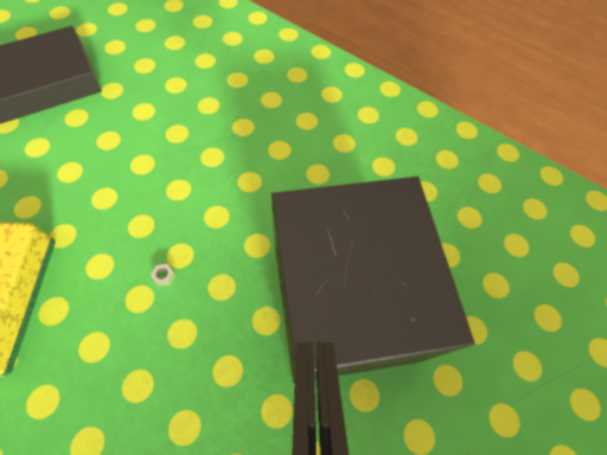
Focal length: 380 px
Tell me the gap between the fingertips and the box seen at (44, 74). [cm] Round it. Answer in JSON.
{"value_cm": 33}
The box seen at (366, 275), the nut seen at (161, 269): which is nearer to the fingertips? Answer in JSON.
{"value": "box"}
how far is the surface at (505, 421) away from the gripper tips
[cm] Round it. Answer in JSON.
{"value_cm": 19}
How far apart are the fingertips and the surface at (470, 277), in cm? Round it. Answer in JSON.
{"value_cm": 20}
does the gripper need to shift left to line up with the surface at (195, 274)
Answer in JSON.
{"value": true}
